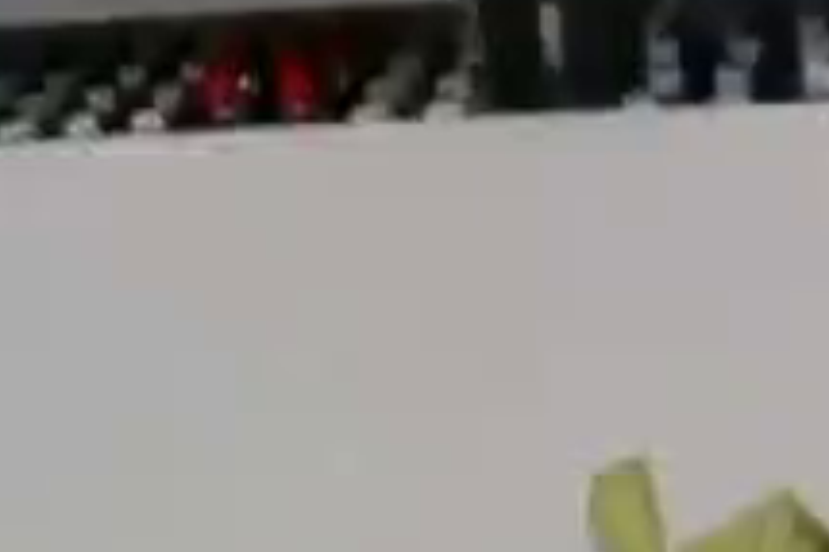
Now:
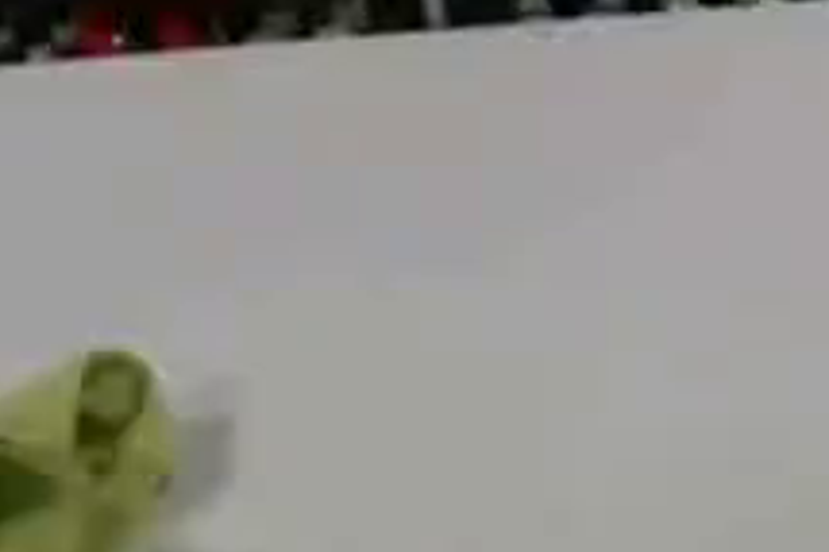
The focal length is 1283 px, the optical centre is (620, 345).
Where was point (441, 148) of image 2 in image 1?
[521, 259]
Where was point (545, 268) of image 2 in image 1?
[618, 420]
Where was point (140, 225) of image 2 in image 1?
[189, 337]
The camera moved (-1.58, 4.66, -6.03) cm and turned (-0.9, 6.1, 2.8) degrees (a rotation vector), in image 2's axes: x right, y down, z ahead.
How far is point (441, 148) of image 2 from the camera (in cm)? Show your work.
Match in image 1: (521, 259)
Lens distortion: small
Without the rotation = (521, 259) rotated by (0.9, -6.1, -2.8) degrees = (377, 246)
Parallax in y = 246 - 148 = 98 px
Pixels from centre = 246 - 345 = -99 px
Depth = (focal length * move down - pixels from centre * move ahead) / parallax = (1283 * 4.66 - (-99) * (-6.03)) / 98 = (5978.78 - 596.97) / 98 = 5381.81 / 98 = 54.9 cm
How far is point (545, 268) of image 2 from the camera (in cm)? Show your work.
Match in image 1: (618, 420)
Lens distortion: small
Without the rotation = (618, 420) rotated by (0.9, -6.1, -2.8) degrees = (484, 404)
Parallax in y = 404 - 268 = 136 px
Pixels from centre = 404 - 345 = 59 px
Depth = (focal length * move down - pixels from centre * move ahead) / parallax = (1283 * 4.66 - 59 * (-6.03)) / 136 = (5978.78 - (-355.77)) / 136 = 6334.55 / 136 = 46.6 cm
